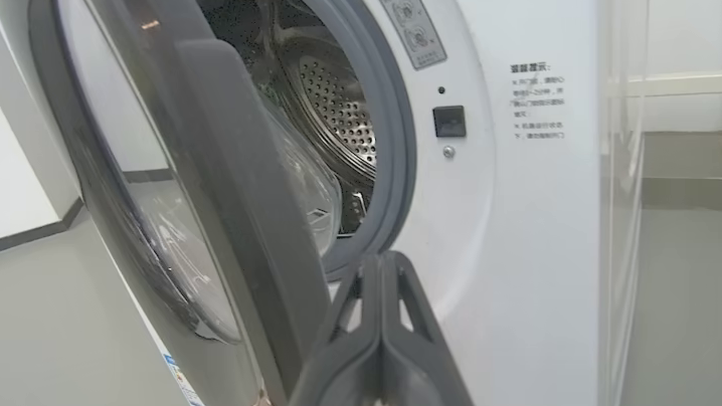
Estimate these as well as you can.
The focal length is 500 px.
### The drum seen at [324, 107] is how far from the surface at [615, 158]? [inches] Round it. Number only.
18

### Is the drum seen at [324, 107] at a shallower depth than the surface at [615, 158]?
No

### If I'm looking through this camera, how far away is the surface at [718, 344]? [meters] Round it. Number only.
0.62

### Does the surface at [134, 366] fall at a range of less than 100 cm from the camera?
Yes

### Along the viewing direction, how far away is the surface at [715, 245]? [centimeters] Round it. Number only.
78

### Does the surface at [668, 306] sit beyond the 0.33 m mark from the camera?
Yes

